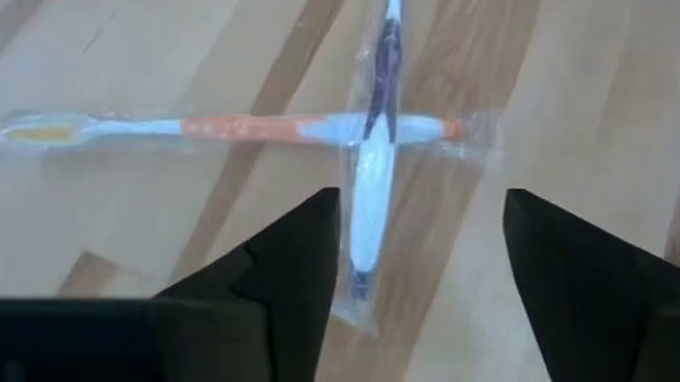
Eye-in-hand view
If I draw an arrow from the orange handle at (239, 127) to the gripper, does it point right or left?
right
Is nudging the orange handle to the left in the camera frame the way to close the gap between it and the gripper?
no
